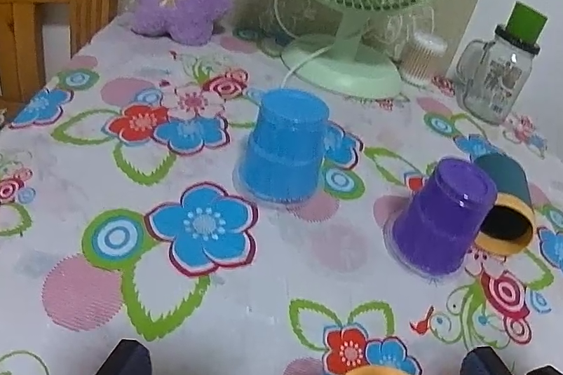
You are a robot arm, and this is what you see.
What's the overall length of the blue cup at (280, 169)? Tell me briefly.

Around 9.1 cm, longest side.

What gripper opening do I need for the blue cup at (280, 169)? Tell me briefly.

Around 6.0 cm across.

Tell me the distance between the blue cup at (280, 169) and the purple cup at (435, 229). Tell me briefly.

Just about 12.8 cm.

